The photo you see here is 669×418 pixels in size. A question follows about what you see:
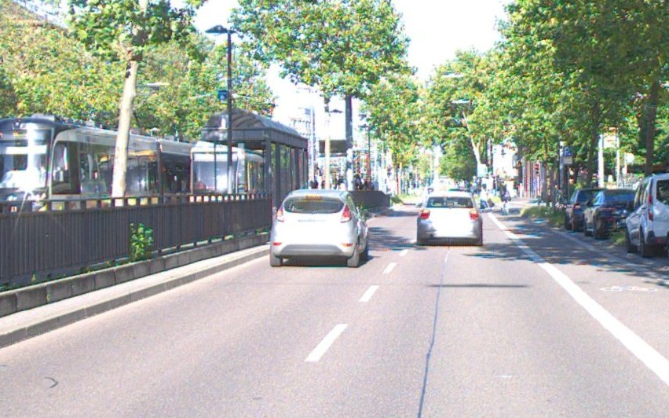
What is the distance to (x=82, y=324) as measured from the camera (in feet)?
46.3

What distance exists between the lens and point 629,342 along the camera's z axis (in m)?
12.3

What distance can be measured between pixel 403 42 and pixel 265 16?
6231 millimetres

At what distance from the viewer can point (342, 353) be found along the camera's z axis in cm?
1172

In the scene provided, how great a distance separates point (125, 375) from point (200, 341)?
7.81 feet

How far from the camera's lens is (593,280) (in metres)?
19.8

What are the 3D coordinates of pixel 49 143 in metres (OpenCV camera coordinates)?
(-8.50, -1.89, 39.43)

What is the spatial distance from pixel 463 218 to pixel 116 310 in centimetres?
1810

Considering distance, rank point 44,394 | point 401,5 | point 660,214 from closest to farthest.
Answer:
point 44,394 < point 660,214 < point 401,5

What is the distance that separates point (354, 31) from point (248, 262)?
1236 inches

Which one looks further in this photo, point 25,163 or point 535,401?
point 25,163

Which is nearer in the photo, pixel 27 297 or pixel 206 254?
pixel 27 297

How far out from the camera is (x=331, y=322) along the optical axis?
46.5ft

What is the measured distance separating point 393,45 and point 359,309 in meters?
41.6

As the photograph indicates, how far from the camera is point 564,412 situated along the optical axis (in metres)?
8.35

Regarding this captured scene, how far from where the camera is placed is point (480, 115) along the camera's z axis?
237 feet

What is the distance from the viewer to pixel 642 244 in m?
28.2

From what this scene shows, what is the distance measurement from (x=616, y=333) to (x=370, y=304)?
13.6 feet

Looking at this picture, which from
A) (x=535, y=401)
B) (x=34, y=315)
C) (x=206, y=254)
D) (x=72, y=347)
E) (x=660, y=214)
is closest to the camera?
(x=535, y=401)

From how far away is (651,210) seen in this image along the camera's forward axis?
27639mm

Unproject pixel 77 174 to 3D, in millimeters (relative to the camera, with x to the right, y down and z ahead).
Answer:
(-7892, -1004, 40468)

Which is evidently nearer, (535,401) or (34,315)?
(535,401)

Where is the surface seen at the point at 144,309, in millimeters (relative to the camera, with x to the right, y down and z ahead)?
(-2280, 1169, 15826)
